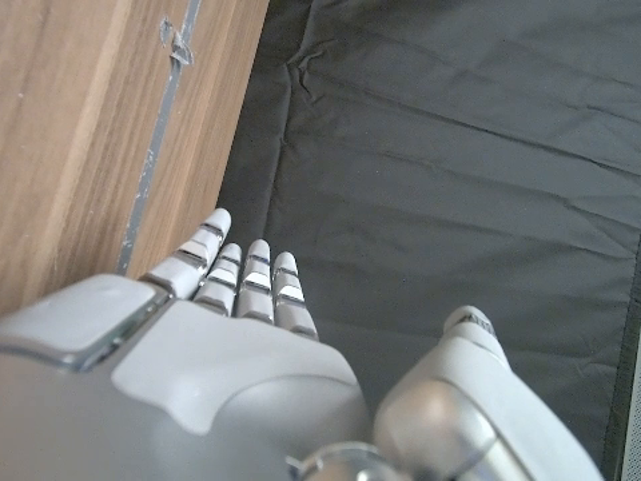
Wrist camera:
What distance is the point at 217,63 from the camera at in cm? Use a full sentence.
The z-distance from the camera to the point at 217,63 is 33.3 cm.
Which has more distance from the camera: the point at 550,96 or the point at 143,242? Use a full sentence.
Given the point at 143,242 and the point at 550,96, the farther one from the lens is the point at 550,96.
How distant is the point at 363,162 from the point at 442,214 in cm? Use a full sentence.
The real-world distance between the point at 442,214 and the point at 363,162 is approximately 17.4 cm.
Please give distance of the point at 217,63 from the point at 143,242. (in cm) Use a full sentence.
The estimated distance from the point at 143,242 to the point at 217,63 is 20.9 cm.
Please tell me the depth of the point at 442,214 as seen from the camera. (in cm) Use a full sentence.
The point at 442,214 is at a depth of 57.7 cm.
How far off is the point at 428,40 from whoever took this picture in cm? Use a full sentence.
Along the camera's viewing axis, the point at 428,40 is 58.6 cm out.
